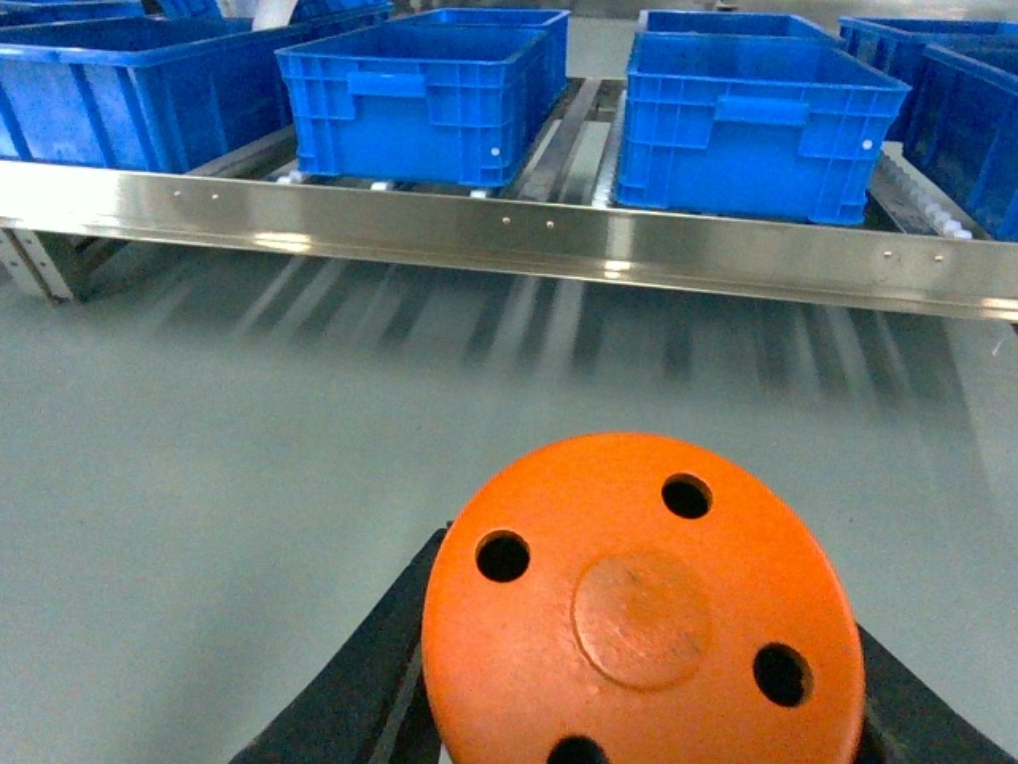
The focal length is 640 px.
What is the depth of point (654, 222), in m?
0.772
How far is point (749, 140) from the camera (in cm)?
76.1
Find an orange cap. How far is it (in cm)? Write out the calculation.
Location: (633, 608)
Edges: (427, 599), (845, 599)
Size in the image = 845 − 427 = 418 px
True size ≈ 4.5 cm
Depth = focal length × true size / size in the image = 640 × 4.5 / 418 = 6.9 cm
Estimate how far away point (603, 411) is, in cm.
104.8
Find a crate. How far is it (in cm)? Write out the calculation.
Location: (743, 126)
Edges: (625, 115), (883, 138)
Size in the image = √((883 − 625)² + (138 − 115)²) = 259 px
True size ≈ 29.6 cm
Depth = focal length × true size / size in the image = 640 × 29.6 / 259 = 73.1 cm
